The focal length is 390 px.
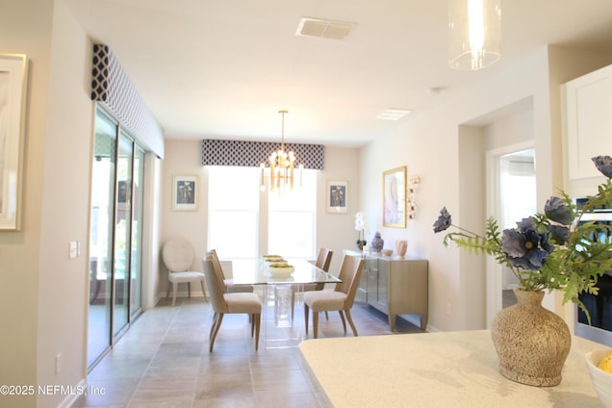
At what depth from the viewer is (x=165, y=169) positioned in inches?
256

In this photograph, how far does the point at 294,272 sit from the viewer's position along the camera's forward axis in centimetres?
438

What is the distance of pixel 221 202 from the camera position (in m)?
6.79

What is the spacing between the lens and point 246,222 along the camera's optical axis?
6.85 metres

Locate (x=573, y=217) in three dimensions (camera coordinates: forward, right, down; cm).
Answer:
(100, 69, 4)

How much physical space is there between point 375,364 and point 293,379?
7.26 feet

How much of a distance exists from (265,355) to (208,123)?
3268mm

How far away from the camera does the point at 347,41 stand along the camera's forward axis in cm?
294

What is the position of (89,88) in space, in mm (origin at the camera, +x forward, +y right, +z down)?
(2979, -1654, -888)

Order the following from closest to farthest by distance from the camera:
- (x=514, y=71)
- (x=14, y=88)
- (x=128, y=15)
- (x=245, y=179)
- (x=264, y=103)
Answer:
1. (x=14, y=88)
2. (x=128, y=15)
3. (x=514, y=71)
4. (x=264, y=103)
5. (x=245, y=179)

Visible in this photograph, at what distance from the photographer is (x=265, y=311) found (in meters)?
4.20

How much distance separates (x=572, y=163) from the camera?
9.22 feet

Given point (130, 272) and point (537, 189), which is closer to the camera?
point (537, 189)

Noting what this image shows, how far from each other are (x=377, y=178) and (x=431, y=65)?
3.03 metres

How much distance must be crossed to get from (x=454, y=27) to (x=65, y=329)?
2.88 meters

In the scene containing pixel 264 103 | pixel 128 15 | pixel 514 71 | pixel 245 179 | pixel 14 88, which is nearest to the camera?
pixel 14 88

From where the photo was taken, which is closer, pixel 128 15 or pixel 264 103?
pixel 128 15

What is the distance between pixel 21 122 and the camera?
7.23ft

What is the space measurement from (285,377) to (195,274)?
3162mm

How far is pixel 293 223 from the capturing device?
7009 mm

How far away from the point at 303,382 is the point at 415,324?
90.6 inches

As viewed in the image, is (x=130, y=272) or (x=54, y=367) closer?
(x=54, y=367)

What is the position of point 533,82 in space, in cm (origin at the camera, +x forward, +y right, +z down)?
(311, 182, -98)
